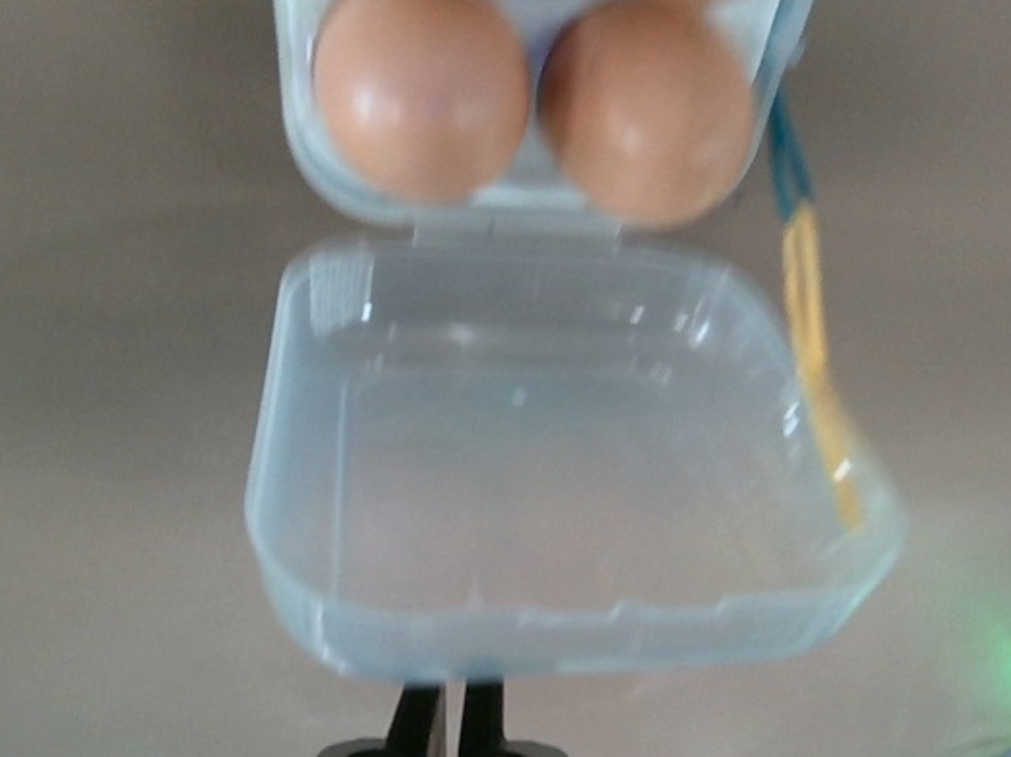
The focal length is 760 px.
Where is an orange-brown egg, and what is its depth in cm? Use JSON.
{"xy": [422, 67], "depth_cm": 14.0}
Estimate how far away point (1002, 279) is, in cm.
25.4
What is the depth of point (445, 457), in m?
0.227
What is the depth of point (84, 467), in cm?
25.2
